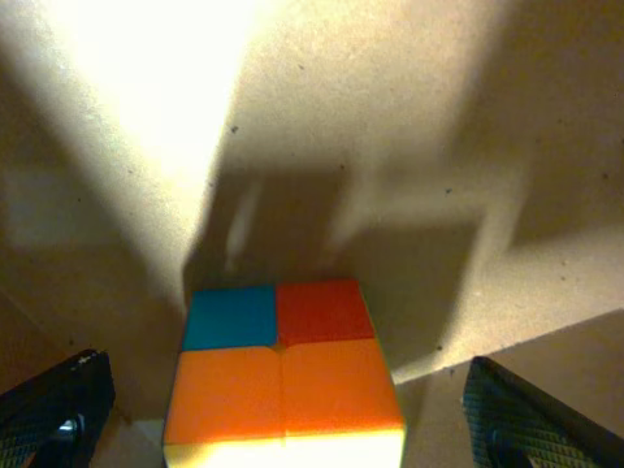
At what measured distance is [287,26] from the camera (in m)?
0.093

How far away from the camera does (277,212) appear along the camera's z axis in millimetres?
116

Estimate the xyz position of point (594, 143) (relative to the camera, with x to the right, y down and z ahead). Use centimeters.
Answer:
(7.5, -2.4, 11.7)

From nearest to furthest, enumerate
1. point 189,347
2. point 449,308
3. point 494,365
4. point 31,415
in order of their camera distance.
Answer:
point 31,415 → point 494,365 → point 189,347 → point 449,308

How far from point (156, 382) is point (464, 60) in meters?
0.136

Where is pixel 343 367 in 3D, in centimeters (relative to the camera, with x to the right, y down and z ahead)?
(0.8, 3.2, 10.3)

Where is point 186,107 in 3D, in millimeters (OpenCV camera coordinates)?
(-30, -31, 99)

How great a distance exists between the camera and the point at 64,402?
0.250 feet

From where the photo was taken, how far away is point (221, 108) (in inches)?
3.96

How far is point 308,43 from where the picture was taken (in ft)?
0.314

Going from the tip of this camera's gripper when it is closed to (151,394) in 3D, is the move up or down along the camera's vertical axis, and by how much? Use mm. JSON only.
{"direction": "down", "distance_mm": 23}

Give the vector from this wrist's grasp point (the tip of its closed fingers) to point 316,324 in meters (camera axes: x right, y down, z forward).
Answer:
(0.008, -0.010, 0.021)

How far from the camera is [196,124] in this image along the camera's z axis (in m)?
0.102

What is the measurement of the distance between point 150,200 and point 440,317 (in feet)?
0.322

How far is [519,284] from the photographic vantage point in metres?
0.139

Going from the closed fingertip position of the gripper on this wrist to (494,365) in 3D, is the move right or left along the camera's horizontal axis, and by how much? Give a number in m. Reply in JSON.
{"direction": "right", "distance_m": 0.044}

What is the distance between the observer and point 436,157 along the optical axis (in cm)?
11.4

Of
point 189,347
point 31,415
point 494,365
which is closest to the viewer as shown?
point 31,415

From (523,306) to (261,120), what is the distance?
0.105 metres

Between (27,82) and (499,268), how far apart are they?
13.9cm

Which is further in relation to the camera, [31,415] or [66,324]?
[66,324]

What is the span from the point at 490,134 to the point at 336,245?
5.0 centimetres

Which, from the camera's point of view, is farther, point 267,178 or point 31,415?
point 267,178

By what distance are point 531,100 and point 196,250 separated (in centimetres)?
9.6

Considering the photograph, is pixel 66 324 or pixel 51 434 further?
pixel 66 324

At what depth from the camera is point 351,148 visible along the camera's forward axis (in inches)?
4.32

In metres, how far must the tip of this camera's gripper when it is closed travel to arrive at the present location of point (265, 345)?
0.016
